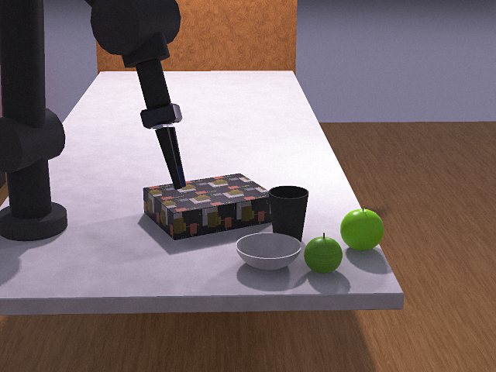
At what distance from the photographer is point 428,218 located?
13.483 ft

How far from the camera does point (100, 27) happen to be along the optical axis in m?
1.27

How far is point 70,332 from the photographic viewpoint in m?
2.97

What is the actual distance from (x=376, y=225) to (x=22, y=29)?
0.70 meters

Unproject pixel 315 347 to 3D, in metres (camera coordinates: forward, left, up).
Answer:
(2.871, -0.243, -0.586)

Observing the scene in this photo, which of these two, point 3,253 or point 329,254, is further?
point 3,253

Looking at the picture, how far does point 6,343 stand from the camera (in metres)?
2.89

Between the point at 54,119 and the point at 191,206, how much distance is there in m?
0.30

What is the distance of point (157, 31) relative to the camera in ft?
4.17

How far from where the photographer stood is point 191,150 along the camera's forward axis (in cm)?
204.5

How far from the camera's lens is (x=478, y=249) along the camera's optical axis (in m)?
3.72

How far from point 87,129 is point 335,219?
0.94 meters

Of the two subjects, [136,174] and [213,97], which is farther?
[213,97]

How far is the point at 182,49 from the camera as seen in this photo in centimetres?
306.8

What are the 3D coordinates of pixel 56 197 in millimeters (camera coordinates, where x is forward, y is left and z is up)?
(1704, 413, -24)

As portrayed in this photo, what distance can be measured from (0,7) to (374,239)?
766mm

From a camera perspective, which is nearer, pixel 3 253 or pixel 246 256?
pixel 246 256
